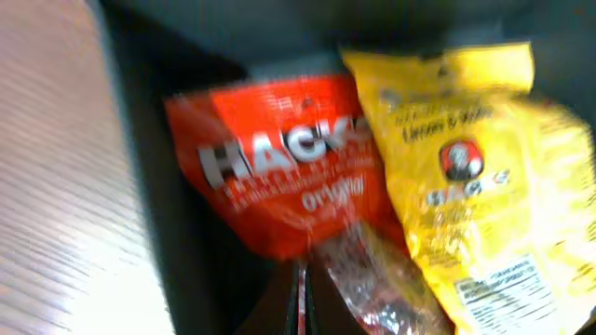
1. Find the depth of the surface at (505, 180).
Roughly 4.4 in
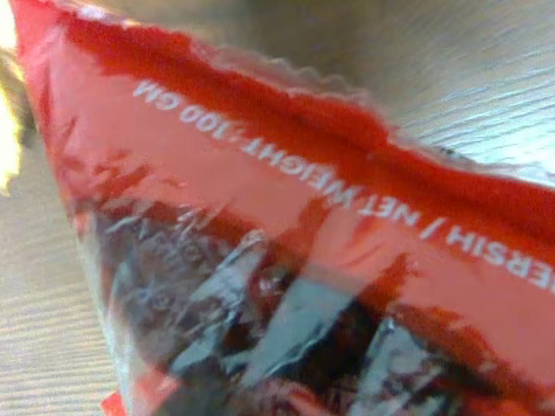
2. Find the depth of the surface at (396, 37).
Roughly 5.0 in
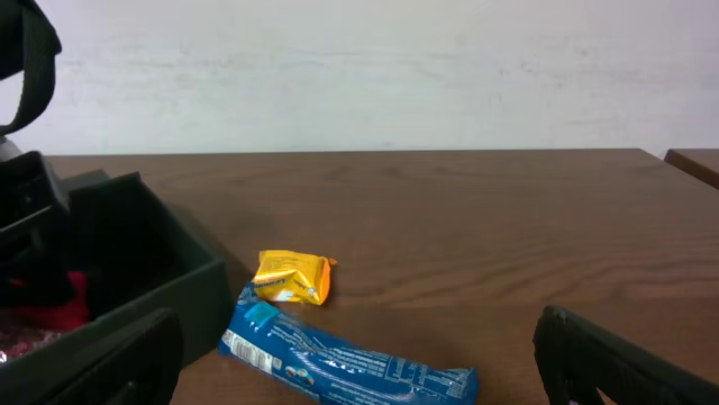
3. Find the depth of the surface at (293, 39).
Roughly 20.9 in
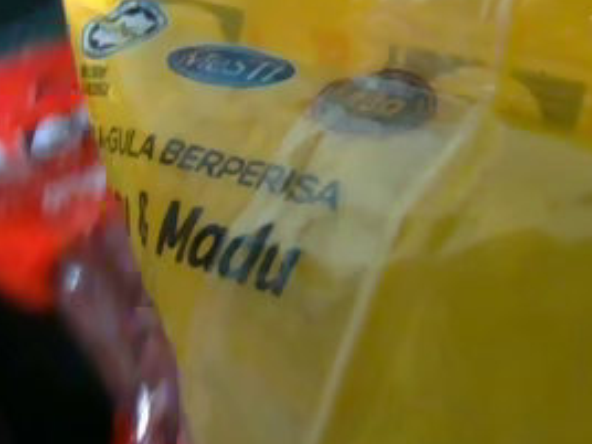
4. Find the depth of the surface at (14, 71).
Roughly 9.2 in
